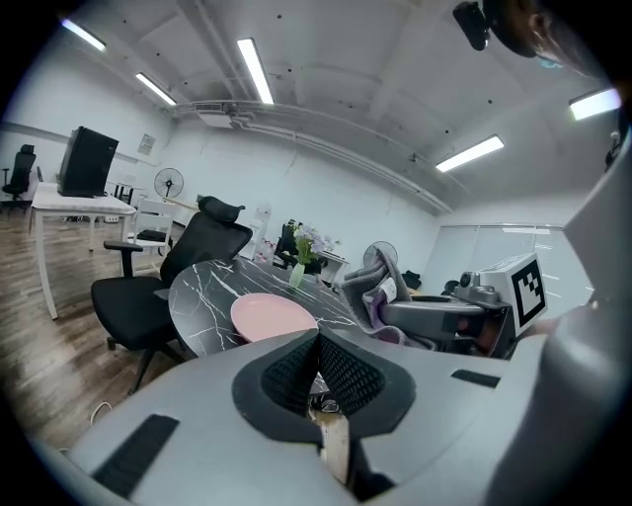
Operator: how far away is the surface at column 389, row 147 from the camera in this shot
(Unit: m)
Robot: 2.58m
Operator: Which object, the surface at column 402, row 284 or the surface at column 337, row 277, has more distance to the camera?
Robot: The surface at column 337, row 277
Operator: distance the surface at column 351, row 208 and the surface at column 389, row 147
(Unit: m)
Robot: 1.59m
